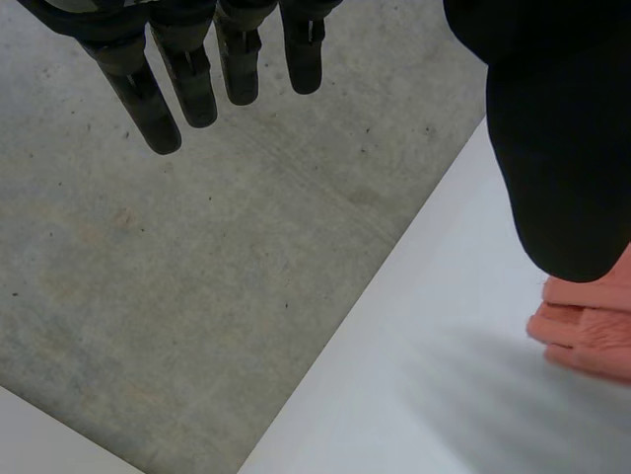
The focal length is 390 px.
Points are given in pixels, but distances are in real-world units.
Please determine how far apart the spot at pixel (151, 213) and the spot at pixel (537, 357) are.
23in.
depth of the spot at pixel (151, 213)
26in.
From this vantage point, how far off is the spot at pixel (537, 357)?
11in.
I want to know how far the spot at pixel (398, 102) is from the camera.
29in.
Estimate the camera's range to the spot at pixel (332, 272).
28in.
